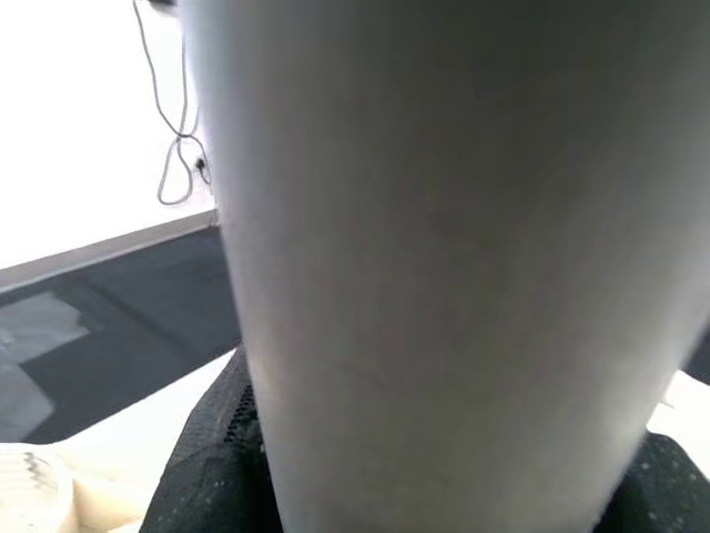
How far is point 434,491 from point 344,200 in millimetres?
42

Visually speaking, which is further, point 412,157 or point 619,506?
point 619,506

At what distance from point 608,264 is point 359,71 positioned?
1.20 inches

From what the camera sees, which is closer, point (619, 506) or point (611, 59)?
point (611, 59)

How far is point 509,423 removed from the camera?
0.054 metres

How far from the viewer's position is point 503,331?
47mm

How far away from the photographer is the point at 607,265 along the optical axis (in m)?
0.044

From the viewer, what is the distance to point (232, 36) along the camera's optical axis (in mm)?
43

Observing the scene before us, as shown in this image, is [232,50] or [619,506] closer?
[232,50]

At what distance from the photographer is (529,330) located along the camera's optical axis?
47 mm

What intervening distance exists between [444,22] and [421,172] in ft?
0.041

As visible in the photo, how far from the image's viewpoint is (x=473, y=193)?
4.1cm

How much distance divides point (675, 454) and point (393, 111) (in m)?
0.067

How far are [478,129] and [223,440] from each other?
5.4 cm

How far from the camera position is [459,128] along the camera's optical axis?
1.55 inches

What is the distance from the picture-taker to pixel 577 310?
0.151 feet

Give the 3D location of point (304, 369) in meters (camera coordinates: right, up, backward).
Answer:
(-0.007, -0.014, -0.056)

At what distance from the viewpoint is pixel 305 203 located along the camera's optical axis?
0.046 meters

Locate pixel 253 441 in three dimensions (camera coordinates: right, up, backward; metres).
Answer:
(-0.015, -0.026, -0.064)

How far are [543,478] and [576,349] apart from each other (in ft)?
0.072

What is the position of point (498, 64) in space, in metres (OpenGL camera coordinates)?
(0.012, 0.016, -0.037)
